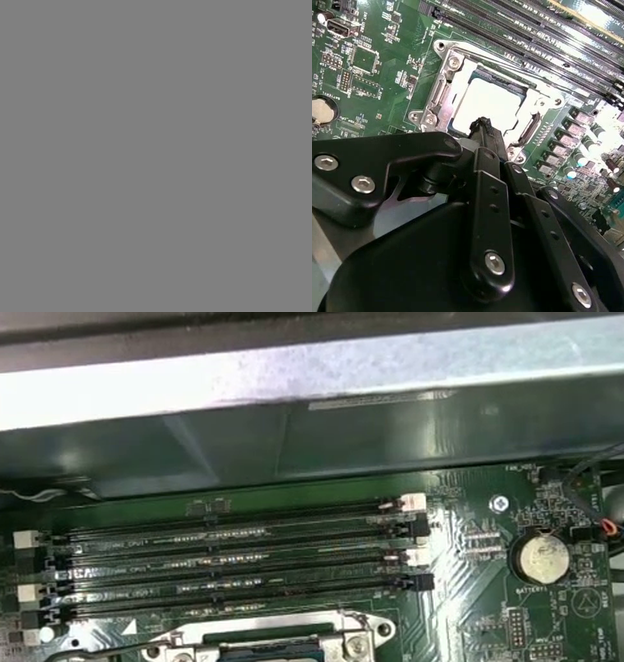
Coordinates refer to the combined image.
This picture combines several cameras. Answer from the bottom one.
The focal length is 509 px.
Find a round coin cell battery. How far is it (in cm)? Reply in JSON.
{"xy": [540, 557], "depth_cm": 20.3}
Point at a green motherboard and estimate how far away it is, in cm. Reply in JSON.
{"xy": [493, 652], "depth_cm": 20.9}
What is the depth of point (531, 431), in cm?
15.2
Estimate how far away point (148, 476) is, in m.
0.18
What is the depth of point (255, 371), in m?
0.06
